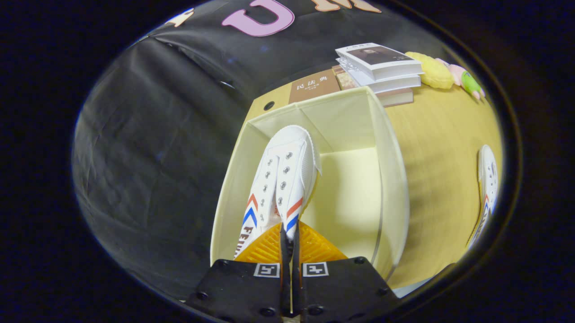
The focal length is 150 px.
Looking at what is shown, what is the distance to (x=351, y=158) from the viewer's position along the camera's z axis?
274 mm

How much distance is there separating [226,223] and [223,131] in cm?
74.0

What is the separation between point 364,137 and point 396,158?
15.1 cm

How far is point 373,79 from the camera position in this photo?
23.4cm

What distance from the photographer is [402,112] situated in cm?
24.7

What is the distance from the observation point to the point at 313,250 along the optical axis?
8.9 cm

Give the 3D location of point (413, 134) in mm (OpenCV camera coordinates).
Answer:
(256, -78, 222)

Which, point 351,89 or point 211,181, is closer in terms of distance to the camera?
point 351,89

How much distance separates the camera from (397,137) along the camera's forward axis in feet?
0.800

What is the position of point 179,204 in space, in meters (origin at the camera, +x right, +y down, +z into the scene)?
(-0.531, 0.204, 0.532)

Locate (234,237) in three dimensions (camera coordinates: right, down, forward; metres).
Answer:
(-0.082, 0.118, 0.181)

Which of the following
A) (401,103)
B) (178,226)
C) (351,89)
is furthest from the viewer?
(178,226)

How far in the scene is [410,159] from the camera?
0.214 meters

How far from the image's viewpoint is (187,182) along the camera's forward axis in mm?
587

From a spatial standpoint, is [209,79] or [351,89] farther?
[209,79]

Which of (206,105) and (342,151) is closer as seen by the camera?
(342,151)

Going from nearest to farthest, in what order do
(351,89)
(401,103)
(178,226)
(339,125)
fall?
1. (351,89)
2. (339,125)
3. (401,103)
4. (178,226)

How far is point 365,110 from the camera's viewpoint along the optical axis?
162mm

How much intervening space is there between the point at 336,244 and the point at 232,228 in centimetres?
18.7

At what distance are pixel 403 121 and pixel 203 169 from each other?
832 mm

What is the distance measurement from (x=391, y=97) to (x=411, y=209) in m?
0.283

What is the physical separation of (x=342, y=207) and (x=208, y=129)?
77.4 cm

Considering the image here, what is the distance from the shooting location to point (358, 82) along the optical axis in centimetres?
26.2
